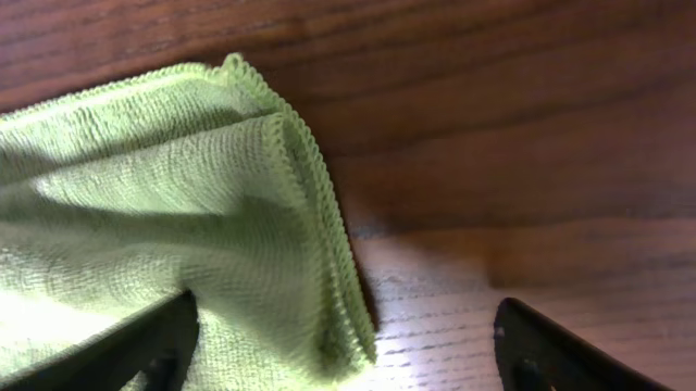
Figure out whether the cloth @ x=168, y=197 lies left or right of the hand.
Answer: left
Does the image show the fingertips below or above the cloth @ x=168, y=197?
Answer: below
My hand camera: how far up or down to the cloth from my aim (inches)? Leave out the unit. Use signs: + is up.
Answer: 1.0
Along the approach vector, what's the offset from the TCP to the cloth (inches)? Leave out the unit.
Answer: 0.9
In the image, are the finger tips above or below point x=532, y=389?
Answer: above
